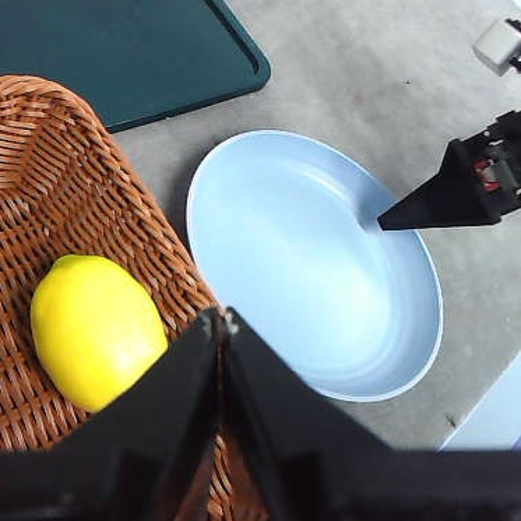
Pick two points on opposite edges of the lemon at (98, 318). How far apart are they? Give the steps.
Actual size ≈ 5.6 cm
Endpoints: (46, 371), (136, 281)
Size in the image = √((136 - 46)² + (371 - 281)²) = 127 px
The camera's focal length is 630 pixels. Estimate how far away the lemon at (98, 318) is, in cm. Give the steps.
Distance = focal length × actual size / size in the image = 630 × 5.6 / 127 = 27.8 cm
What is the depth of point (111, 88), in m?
0.44
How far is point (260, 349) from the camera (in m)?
0.11
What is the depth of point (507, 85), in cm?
75.2
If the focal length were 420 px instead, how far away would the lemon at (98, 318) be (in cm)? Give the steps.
Distance = focal length × actual size / size in the image = 420 × 5.6 / 127 = 18.5 cm
